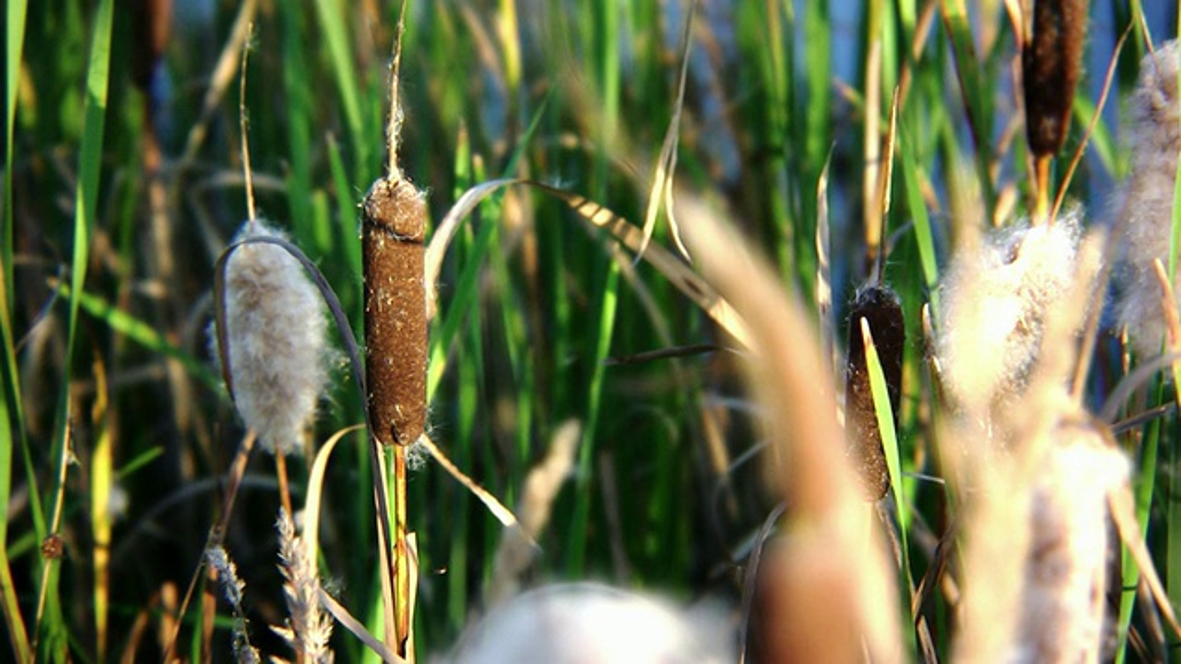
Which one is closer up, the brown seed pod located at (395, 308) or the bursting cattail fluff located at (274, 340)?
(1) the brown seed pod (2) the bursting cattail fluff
1
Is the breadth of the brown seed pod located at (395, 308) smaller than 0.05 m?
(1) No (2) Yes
2
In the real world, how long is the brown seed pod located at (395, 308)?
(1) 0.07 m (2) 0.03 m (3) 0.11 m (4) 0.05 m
3
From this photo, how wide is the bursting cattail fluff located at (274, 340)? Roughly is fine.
0.05 m
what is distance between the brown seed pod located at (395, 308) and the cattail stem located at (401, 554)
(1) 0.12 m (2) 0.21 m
1
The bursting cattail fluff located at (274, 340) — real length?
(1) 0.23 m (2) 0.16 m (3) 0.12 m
3
